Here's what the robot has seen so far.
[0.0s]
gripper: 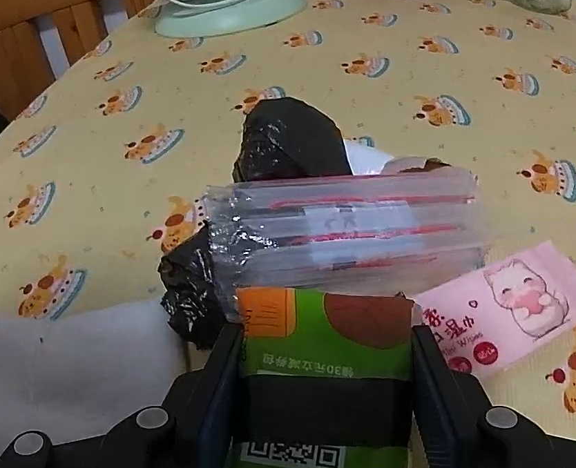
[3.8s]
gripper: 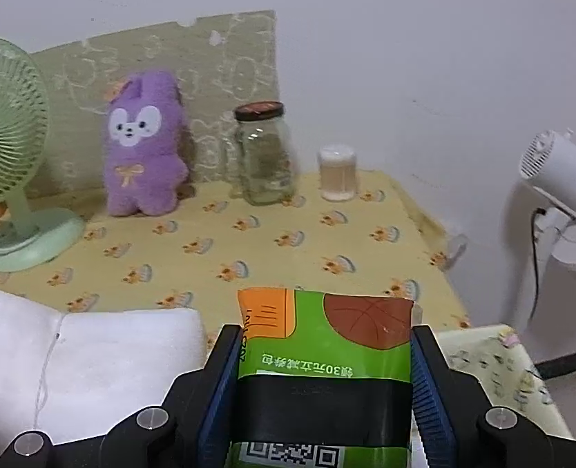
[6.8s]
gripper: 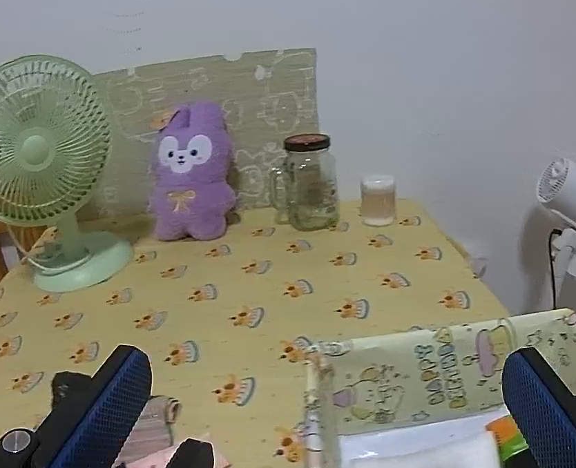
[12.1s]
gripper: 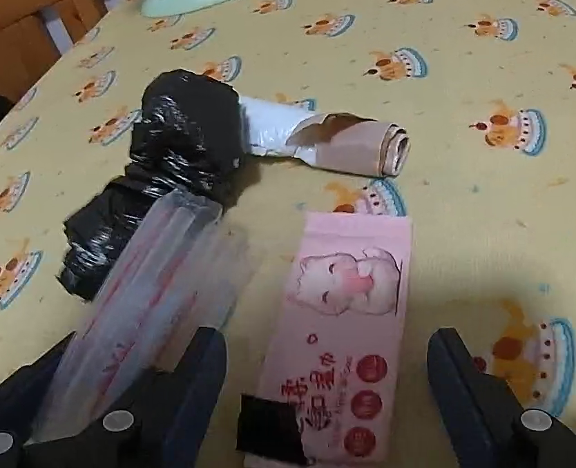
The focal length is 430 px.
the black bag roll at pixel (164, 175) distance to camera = 160 millimeters.
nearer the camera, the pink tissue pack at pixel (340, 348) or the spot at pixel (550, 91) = The pink tissue pack at pixel (340, 348).
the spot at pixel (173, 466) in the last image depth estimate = 74 millimeters.
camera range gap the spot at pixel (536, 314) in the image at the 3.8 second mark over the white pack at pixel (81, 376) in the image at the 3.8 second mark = 795 millimeters.
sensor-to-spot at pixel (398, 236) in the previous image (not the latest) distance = 621 millimeters.
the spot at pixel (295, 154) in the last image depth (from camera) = 182 millimeters.
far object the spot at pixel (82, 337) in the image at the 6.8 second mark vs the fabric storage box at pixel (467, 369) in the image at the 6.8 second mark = The spot at pixel (82, 337) in the image at the 6.8 second mark.
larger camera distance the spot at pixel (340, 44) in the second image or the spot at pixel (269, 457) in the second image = The spot at pixel (340, 44) in the second image.
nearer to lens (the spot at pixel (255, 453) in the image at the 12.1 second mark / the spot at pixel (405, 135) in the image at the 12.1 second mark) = The spot at pixel (255, 453) in the image at the 12.1 second mark.
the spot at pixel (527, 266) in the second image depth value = 686 millimeters.
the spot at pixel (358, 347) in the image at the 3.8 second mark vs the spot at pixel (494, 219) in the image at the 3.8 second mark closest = The spot at pixel (358, 347) in the image at the 3.8 second mark.
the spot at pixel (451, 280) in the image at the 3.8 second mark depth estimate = 850 millimeters.
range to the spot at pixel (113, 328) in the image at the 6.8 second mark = 464 millimeters.
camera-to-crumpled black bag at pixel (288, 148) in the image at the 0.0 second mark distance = 160 millimeters.
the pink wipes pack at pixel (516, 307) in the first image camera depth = 136 millimeters.
